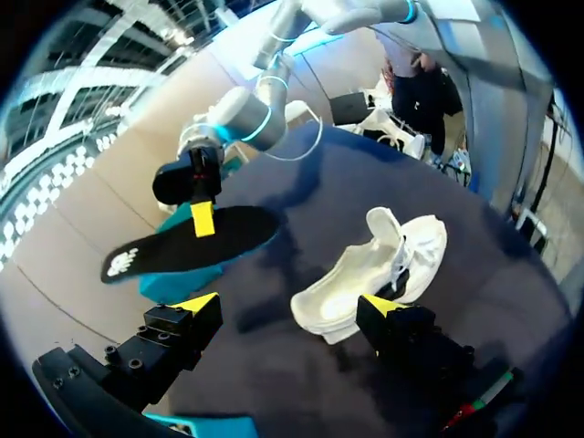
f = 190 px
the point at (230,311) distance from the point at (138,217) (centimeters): 230.6
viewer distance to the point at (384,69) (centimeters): 118.1
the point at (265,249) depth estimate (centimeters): 51.3
